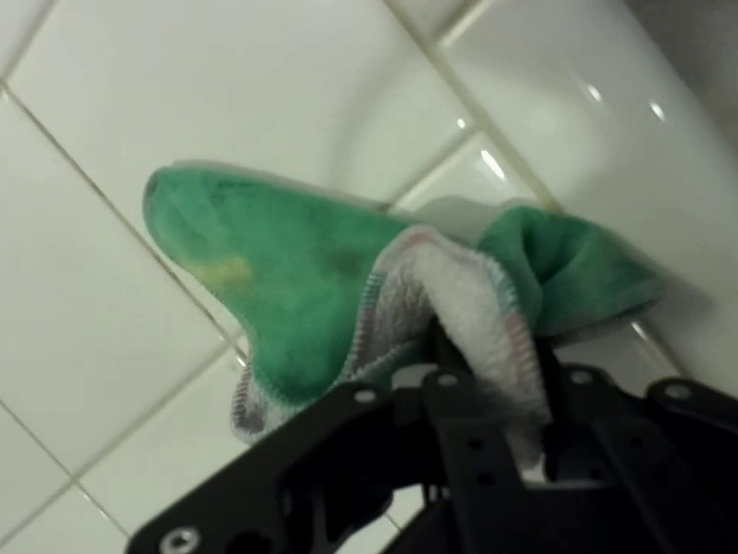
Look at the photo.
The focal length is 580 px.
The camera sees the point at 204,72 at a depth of 173 mm.
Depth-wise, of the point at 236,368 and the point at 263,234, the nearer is the point at 263,234.
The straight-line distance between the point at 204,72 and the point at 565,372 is 130 mm.
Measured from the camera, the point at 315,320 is 172 mm away.
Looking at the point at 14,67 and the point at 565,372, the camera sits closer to the point at 565,372.
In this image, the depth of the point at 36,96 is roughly 193 mm.
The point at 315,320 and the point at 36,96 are 119 mm apart.
